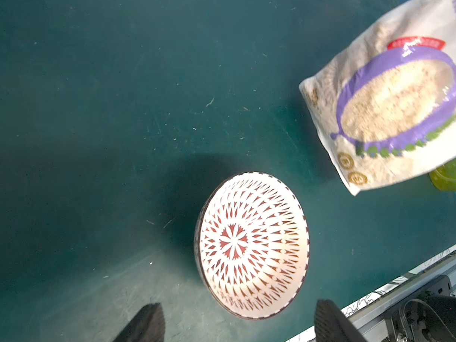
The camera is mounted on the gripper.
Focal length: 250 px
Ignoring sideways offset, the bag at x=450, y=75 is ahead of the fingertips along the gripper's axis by 16.6 centimetres.
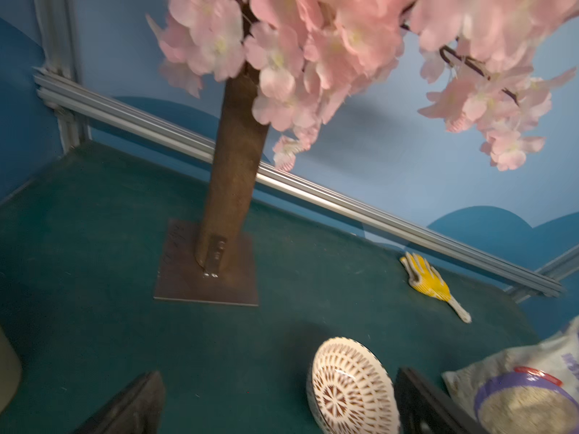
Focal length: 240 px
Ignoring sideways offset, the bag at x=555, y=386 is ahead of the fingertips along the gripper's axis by 12.4 centimetres.
